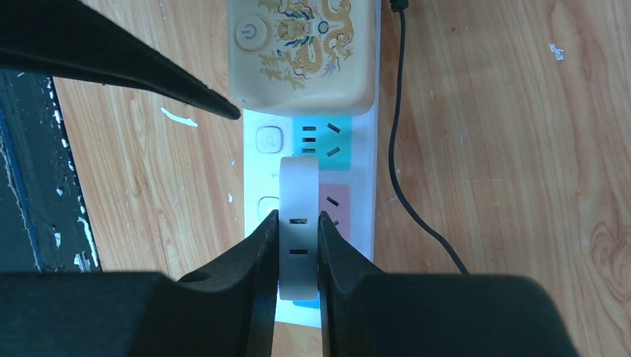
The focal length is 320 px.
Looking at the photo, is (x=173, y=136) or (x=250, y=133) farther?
(x=173, y=136)

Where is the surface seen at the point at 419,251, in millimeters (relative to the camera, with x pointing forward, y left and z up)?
(204, -68, -47)

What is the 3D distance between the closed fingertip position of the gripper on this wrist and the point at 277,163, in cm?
4.3

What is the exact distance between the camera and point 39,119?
0.897 ft

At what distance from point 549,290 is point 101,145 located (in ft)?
1.09

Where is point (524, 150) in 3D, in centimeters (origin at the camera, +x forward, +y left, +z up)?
(18.2, -12.2, 1.5)

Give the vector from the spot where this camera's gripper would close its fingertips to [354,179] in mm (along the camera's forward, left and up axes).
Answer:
(26, -29, 18)

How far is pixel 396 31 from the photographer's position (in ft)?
0.63

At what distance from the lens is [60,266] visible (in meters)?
0.29

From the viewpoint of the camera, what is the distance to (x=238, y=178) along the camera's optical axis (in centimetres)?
23.1

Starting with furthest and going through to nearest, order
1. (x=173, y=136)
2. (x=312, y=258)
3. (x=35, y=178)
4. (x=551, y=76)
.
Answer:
(x=35, y=178) > (x=173, y=136) > (x=551, y=76) > (x=312, y=258)

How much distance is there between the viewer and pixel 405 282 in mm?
33

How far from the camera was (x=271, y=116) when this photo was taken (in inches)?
7.01

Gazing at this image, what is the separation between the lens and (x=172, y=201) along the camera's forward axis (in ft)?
0.81

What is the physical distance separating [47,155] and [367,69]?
0.30 metres

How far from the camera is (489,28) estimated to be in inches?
7.11

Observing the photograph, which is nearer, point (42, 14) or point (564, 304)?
point (42, 14)

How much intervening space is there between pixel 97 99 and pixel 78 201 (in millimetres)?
90

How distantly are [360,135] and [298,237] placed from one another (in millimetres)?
83

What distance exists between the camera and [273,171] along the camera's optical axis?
18.2 cm

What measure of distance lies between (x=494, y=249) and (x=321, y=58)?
0.516 feet

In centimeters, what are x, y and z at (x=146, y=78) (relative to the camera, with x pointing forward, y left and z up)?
(7.3, 3.8, 2.3)

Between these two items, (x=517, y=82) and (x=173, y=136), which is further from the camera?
(x=173, y=136)

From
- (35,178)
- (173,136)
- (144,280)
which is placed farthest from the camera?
(35,178)

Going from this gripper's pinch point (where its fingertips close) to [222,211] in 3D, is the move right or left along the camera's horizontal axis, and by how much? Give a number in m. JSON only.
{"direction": "left", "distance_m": 0.061}

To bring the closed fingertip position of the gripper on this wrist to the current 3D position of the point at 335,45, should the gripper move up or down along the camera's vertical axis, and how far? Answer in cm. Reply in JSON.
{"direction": "up", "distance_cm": 6.7}

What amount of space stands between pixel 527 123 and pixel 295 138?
133mm
